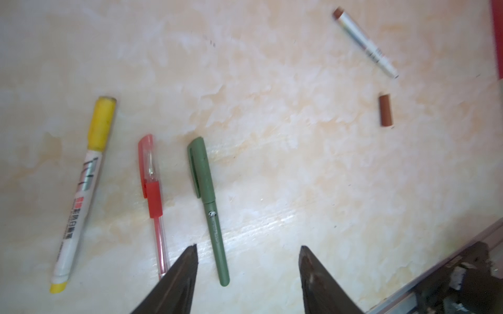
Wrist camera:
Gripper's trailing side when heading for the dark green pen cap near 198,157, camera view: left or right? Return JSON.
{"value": "right"}
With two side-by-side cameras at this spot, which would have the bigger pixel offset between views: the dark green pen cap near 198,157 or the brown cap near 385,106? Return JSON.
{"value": "the dark green pen cap"}
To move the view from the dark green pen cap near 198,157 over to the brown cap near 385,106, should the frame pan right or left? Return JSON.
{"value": "right"}
